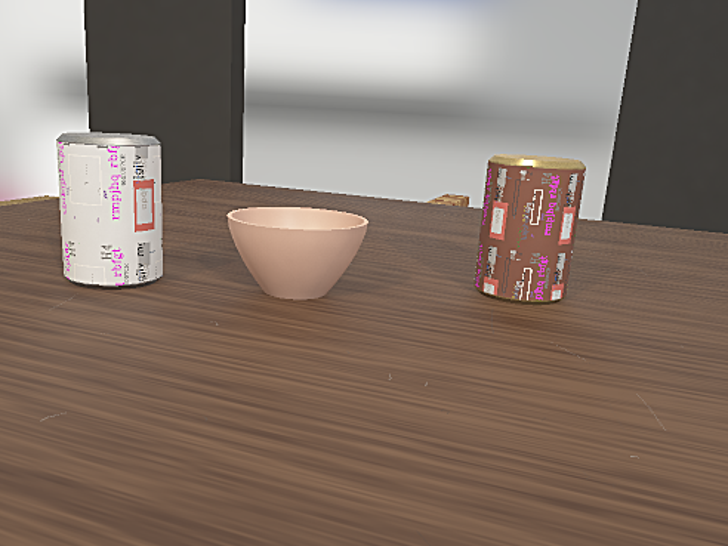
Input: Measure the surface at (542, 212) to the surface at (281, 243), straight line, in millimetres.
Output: About 197mm
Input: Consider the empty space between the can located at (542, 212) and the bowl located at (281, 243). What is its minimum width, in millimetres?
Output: About 95mm
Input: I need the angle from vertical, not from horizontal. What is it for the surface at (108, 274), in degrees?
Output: About 0 deg
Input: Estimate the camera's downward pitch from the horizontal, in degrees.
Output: About 13 deg
